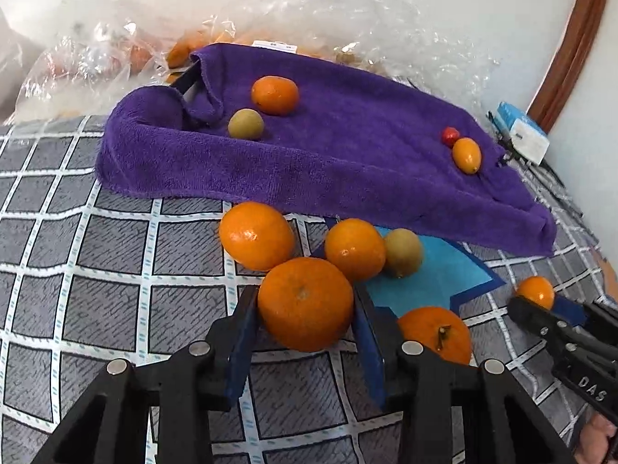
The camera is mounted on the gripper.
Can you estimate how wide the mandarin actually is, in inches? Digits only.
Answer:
1.5
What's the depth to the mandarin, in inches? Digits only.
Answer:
4.0
